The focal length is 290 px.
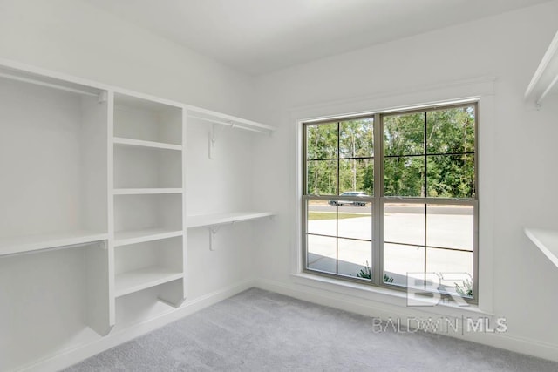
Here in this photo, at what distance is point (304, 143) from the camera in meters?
3.41

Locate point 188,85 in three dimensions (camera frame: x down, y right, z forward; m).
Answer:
(-1.00, -0.90, 2.94)

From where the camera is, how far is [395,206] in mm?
2832

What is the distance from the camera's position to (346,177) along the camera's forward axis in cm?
312

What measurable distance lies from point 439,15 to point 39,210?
10.7ft

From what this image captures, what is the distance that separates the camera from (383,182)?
289 cm

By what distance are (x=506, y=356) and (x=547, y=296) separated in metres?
0.54

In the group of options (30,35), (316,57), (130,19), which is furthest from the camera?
(316,57)

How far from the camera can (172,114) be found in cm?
246

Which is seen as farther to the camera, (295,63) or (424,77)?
(295,63)

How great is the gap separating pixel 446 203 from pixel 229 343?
7.15 feet

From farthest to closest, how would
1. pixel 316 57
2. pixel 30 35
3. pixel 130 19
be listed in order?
pixel 316 57 → pixel 130 19 → pixel 30 35

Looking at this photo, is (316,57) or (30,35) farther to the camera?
(316,57)

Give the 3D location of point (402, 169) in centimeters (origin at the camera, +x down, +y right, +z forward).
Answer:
(-16, 117, 278)

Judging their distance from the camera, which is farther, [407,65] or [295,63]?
[295,63]

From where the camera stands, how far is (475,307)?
241 centimetres

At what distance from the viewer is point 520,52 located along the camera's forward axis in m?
2.23

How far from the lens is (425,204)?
8.77 ft

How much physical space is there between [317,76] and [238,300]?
260 centimetres

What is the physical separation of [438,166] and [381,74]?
102 centimetres

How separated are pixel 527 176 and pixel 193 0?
282cm

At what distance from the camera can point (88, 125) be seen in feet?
6.82

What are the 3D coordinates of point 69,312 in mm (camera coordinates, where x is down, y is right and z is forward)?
(901, -1495, 2094)
